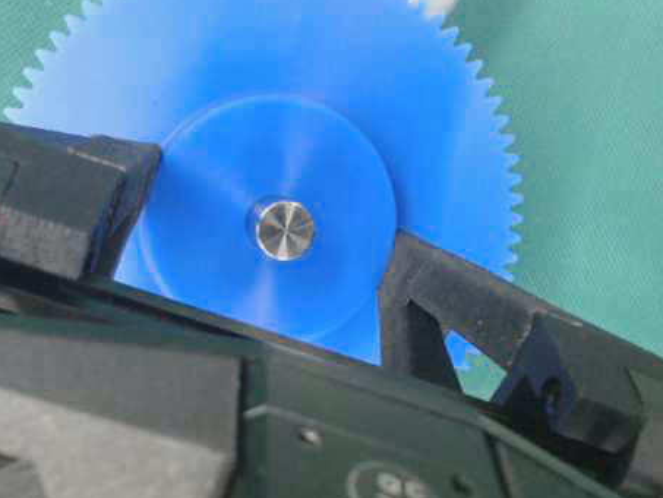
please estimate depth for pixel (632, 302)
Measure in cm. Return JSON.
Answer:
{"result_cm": 28.1}
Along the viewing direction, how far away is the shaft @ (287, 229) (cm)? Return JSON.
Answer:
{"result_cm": 17.7}
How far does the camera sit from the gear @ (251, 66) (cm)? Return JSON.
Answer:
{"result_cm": 17.4}
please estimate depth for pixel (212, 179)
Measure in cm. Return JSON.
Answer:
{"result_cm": 17.4}
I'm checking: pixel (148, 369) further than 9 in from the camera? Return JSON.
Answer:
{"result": false}
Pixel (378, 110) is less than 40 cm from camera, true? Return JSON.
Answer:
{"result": true}
